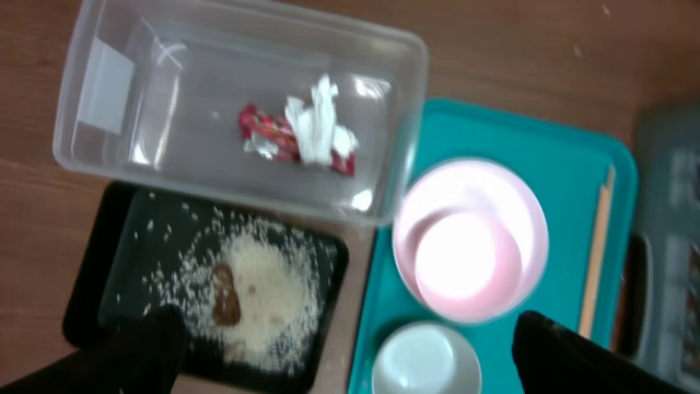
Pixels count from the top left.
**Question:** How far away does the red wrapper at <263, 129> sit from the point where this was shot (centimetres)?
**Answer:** 39.0 centimetres

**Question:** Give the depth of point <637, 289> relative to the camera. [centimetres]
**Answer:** 42.9 centimetres

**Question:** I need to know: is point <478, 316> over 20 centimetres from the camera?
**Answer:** yes

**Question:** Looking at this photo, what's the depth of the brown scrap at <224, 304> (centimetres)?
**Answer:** 39.5 centimetres

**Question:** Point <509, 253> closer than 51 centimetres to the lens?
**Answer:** yes

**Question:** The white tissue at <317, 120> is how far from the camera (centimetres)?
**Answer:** 36.7 centimetres

